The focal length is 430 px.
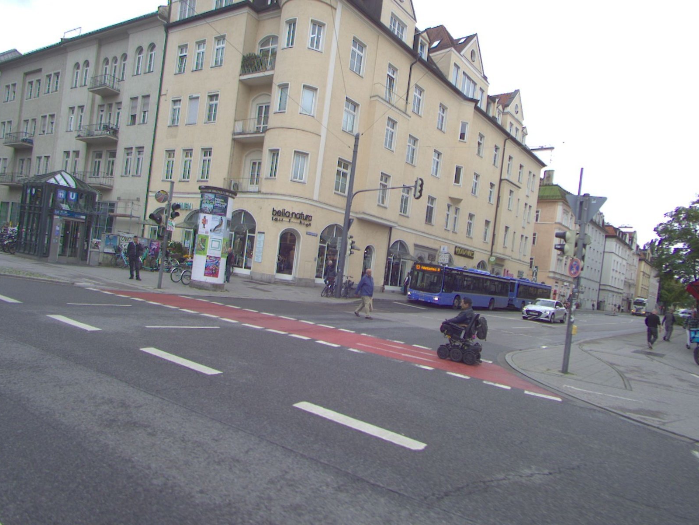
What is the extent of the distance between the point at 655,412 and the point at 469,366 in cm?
315

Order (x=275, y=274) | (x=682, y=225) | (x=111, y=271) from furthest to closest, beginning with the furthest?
(x=682, y=225)
(x=275, y=274)
(x=111, y=271)

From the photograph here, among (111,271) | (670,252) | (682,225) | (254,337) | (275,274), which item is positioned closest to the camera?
(254,337)

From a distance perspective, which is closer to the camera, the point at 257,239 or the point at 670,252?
the point at 257,239

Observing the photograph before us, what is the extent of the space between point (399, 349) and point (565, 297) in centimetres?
6773

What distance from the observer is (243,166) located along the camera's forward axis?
29.5 metres

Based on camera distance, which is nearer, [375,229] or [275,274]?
[275,274]

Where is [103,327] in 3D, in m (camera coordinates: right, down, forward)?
(-4.38, 1.10, 7.63)

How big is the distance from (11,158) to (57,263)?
36.0 m

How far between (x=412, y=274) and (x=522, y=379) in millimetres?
21871

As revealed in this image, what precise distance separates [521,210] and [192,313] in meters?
47.9

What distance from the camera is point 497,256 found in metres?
46.8

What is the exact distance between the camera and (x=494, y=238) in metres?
46.1

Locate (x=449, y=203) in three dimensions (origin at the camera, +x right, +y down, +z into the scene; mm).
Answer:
(8984, -5039, 38772)

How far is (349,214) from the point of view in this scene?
2343cm

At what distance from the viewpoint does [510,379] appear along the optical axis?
8.19 metres

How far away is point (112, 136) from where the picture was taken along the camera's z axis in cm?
3517

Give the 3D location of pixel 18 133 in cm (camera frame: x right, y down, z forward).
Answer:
(-3472, -1297, 4557)

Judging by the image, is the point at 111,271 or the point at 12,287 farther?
the point at 111,271

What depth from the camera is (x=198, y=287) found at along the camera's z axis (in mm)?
17829

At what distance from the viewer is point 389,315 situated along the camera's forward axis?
18.2m

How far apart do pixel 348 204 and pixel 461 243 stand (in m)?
20.5

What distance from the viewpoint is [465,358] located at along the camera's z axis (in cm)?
916
